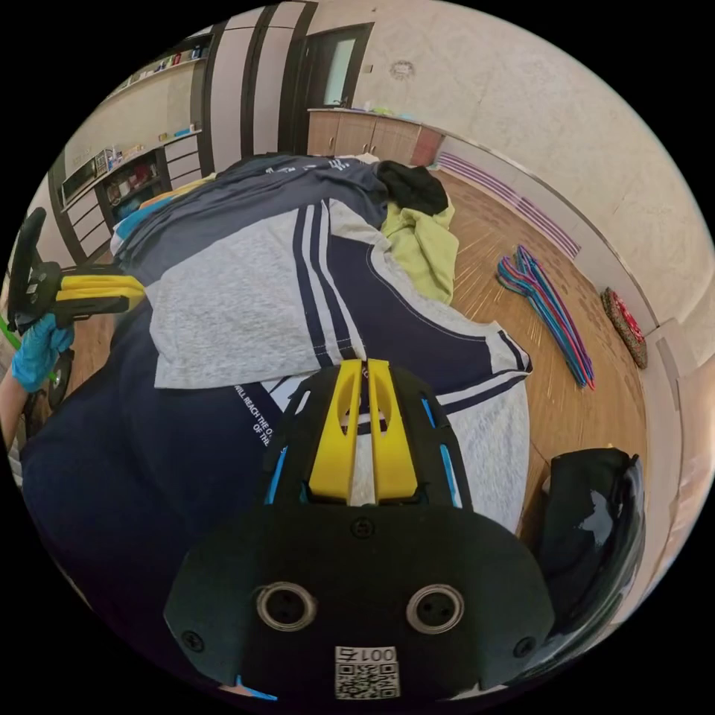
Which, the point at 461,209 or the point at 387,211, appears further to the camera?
the point at 461,209

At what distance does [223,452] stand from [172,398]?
0.256 ft

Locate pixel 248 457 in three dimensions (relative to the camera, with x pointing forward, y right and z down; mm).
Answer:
(154, -95, 81)

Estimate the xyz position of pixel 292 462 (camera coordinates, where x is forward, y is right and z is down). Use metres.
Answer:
(0.065, -0.023, 0.034)

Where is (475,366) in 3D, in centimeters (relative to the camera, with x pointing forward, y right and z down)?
(24.5, 15.0, 0.5)

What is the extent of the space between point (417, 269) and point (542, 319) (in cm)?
35.9

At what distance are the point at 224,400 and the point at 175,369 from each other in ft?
0.198

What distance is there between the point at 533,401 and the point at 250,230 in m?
0.483

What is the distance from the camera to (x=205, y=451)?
0.145 m

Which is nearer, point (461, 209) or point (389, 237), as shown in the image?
point (389, 237)

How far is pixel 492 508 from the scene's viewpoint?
0.549 ft

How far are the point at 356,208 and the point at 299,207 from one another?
0.092 m

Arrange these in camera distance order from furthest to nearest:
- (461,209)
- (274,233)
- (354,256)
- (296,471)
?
1. (461,209)
2. (354,256)
3. (274,233)
4. (296,471)

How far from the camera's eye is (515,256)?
524mm

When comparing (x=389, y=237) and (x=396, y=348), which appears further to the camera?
(x=389, y=237)

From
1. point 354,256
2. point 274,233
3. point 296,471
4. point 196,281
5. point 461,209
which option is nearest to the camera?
point 296,471

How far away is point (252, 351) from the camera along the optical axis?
0.599ft

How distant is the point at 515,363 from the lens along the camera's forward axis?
26.1 cm

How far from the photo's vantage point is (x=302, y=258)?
218mm

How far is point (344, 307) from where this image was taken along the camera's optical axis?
20.8 centimetres

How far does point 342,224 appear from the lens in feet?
0.893

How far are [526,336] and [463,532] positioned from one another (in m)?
0.434

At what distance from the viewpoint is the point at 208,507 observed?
122mm
